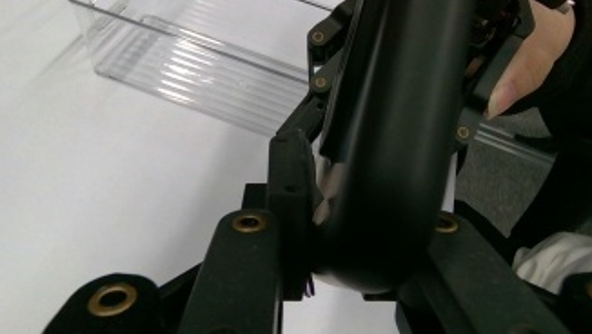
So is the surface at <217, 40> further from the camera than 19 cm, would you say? yes
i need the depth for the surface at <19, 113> approx. 30.9 cm
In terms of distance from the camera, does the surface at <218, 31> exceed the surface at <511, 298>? yes
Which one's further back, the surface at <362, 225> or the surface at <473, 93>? the surface at <473, 93>
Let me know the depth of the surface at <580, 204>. approx. 46.1 cm
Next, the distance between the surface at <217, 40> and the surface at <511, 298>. approx. 38.2 cm
